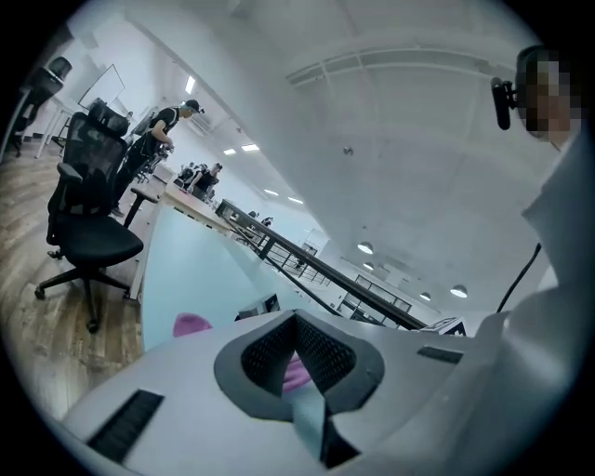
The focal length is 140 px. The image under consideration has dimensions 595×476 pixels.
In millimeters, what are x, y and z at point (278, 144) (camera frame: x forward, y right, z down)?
(2429, -353, -1816)

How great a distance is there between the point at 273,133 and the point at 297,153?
0.775 meters

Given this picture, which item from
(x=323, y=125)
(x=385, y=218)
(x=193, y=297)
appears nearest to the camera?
(x=193, y=297)

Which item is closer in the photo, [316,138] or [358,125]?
[358,125]

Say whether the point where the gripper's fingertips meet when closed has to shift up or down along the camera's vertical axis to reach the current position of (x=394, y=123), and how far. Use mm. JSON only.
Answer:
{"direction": "up", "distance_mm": 2029}

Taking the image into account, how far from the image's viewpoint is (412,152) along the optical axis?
6.333 feet

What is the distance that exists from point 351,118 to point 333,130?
485 millimetres

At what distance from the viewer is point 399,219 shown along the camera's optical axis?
341.4 centimetres

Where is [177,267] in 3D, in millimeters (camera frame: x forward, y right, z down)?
(327, -343, 86)

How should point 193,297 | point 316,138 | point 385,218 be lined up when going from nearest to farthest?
point 193,297, point 316,138, point 385,218

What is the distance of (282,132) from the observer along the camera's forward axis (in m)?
2.327

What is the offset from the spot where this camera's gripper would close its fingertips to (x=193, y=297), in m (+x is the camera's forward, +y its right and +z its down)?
(0.172, -0.258, 0.092)

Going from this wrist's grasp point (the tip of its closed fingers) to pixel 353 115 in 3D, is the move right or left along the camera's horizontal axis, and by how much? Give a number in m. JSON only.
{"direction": "right", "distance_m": 1.047}

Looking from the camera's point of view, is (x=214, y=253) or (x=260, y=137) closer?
(x=214, y=253)

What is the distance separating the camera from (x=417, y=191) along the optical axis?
245.7 cm

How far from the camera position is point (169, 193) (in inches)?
39.43

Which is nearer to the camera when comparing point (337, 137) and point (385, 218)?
point (337, 137)

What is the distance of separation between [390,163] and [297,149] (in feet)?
6.550

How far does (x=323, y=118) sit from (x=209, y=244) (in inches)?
124.01

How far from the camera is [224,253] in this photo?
2.356ft

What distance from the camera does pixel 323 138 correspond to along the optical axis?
108.64 inches

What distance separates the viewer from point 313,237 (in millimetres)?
5684

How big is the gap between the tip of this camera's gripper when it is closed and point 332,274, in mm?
875

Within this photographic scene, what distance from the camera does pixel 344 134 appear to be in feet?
7.930

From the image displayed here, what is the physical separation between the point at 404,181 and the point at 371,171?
782 millimetres

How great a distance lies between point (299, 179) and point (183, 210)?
2815mm

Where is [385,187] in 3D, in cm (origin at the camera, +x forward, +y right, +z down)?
(291.4, 211.5, -119.9)
